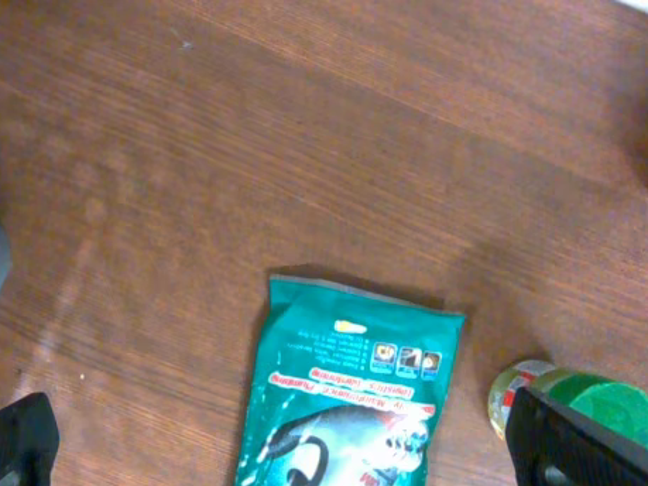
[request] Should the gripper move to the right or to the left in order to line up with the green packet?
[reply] right
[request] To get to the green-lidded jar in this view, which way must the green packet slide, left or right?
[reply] right
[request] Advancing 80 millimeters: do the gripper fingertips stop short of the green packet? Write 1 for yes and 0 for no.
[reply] 1
